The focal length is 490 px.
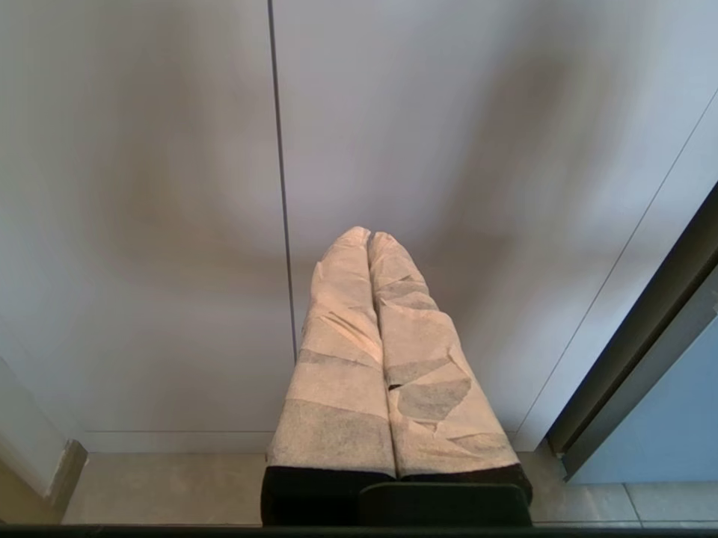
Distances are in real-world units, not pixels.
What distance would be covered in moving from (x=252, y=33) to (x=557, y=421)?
960 millimetres

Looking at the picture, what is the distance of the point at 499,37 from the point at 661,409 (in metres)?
0.69

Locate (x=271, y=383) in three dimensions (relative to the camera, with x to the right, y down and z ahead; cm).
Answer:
(-15.8, 19.9, 84.6)

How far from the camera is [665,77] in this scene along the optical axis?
516 mm

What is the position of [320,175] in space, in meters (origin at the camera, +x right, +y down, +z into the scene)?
(-0.047, -0.107, 0.557)

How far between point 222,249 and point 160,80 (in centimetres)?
22.5

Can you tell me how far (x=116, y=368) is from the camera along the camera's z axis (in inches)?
30.46

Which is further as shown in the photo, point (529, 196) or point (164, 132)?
point (529, 196)

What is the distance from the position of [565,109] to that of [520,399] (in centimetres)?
59.8

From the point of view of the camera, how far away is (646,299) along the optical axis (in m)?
0.79

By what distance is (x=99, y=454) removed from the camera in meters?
0.99

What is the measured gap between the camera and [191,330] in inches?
28.57

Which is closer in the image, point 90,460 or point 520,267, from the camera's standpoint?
point 520,267

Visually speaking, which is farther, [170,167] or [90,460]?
[90,460]

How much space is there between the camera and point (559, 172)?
1.926 feet

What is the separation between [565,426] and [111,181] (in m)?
0.96

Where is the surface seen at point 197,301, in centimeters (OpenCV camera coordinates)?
(-23.2, 4.5, 68.1)

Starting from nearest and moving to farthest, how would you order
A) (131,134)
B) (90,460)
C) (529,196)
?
1. (131,134)
2. (529,196)
3. (90,460)

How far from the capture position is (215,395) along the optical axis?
858mm

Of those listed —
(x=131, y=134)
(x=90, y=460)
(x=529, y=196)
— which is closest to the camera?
(x=131, y=134)

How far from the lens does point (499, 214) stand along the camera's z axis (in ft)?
2.04

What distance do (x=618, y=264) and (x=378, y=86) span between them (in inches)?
17.20

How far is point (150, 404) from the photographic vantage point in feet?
2.82
